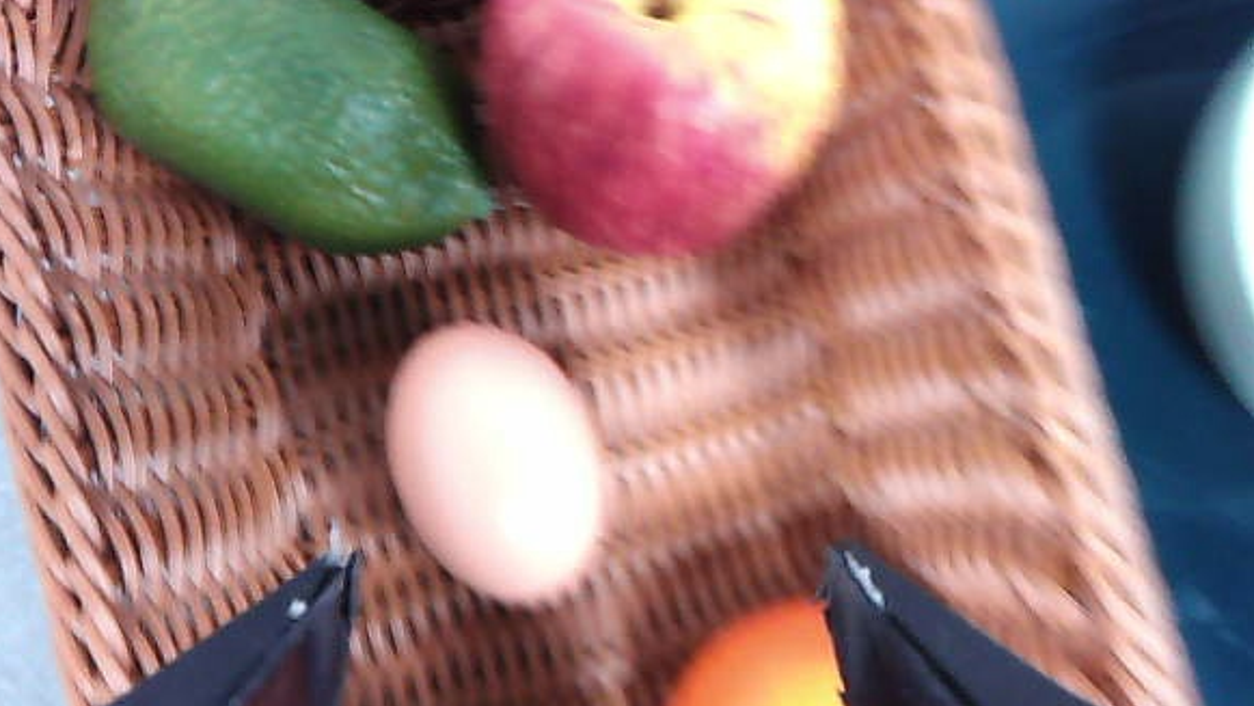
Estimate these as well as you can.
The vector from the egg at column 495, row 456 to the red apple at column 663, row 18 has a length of 89 millimeters.
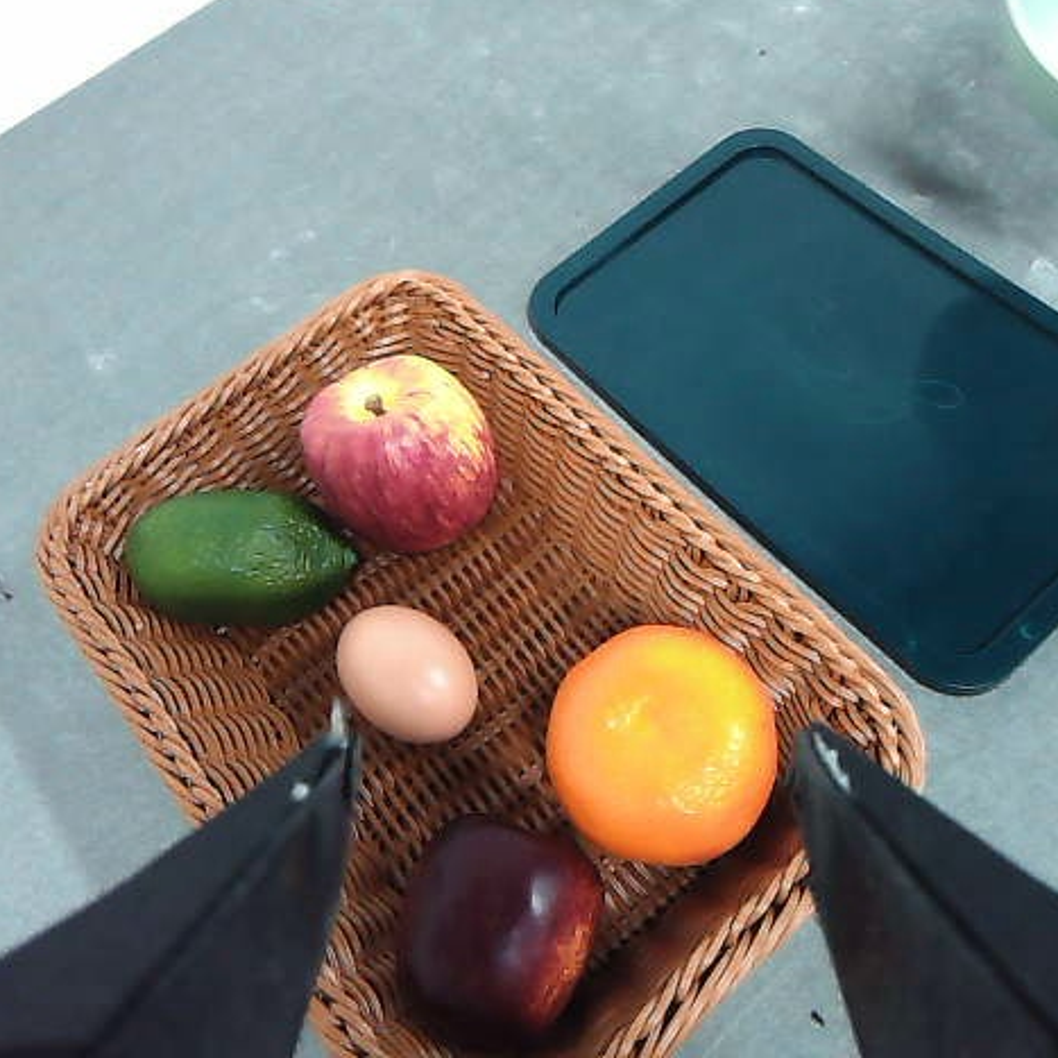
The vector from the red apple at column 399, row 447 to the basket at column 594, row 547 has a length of 88 millimeters.
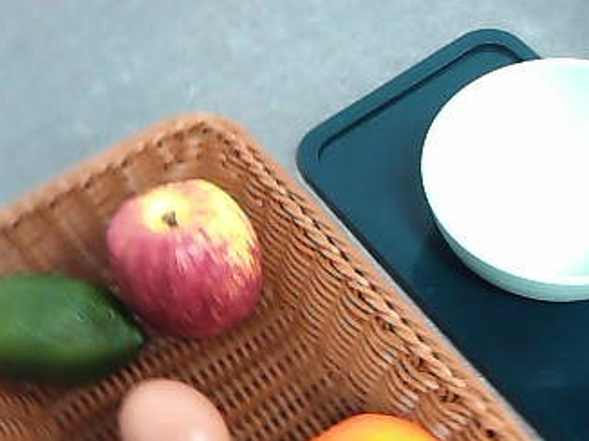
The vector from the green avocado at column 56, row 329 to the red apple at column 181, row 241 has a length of 72 millimeters.
